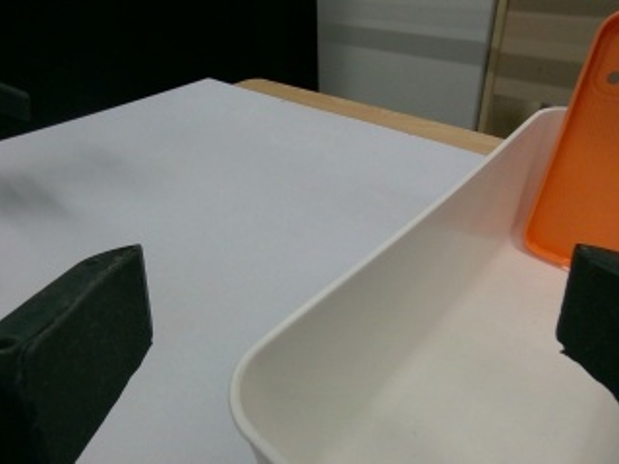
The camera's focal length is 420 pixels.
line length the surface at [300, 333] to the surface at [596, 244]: 0.226 metres
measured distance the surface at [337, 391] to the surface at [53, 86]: 1.162 metres
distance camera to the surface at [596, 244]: 0.264 metres
